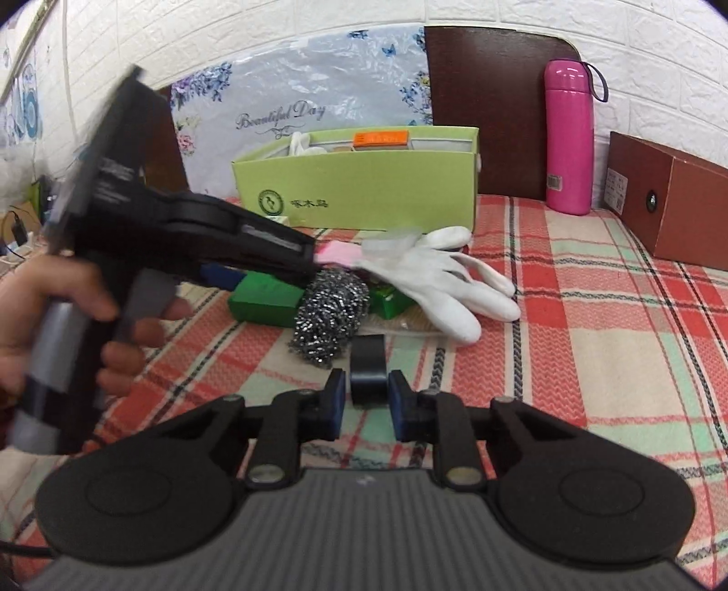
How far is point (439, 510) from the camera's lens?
1.88 inches

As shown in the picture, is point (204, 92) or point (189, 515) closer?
point (189, 515)

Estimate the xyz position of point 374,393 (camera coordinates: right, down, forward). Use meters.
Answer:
(0.003, 0.038, 0.128)

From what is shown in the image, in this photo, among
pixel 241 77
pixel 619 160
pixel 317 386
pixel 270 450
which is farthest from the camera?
pixel 241 77

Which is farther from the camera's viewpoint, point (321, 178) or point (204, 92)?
point (204, 92)

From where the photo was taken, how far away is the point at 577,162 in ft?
1.074

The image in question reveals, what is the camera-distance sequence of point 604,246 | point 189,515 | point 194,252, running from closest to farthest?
point 189,515, point 194,252, point 604,246

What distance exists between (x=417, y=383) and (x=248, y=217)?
130mm

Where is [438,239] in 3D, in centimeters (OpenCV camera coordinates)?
(6.2, -4.9, 28.0)

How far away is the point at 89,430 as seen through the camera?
11.9cm

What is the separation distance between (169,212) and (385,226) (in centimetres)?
25.3

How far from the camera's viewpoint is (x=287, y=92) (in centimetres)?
44.8

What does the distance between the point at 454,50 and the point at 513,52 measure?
79 mm

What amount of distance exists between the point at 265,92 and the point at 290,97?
0.157ft

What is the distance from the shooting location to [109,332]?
0.128m

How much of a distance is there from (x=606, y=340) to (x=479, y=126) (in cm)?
33.3

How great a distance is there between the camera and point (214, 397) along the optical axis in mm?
192

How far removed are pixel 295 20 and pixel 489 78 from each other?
1.024ft

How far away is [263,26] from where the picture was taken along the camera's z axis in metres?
0.408

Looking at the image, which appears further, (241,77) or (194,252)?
(241,77)

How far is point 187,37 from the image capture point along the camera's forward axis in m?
0.439

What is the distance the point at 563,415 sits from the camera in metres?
0.158

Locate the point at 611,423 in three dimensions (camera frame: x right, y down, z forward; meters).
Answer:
(0.139, 0.072, 0.144)
